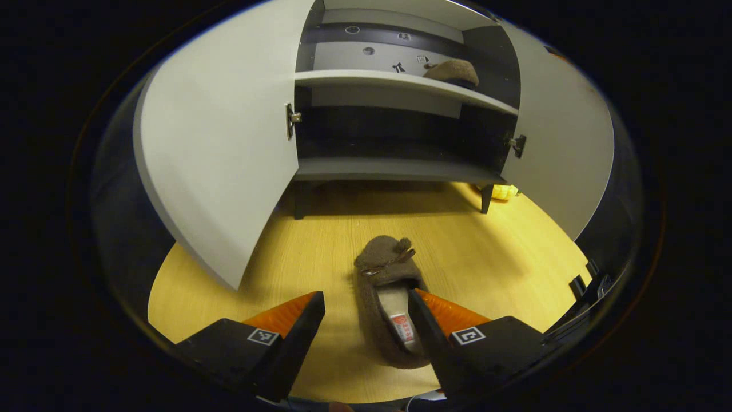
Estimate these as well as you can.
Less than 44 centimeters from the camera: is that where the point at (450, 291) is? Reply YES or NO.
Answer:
YES.
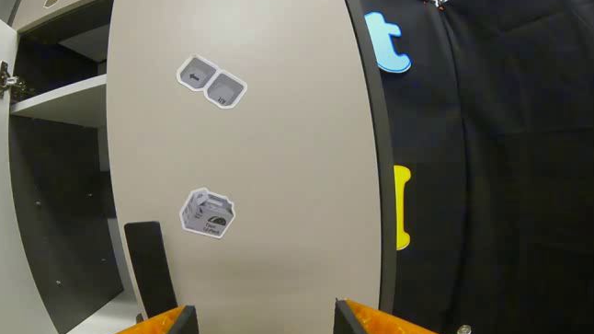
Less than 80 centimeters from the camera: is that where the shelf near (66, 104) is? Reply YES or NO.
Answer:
YES.
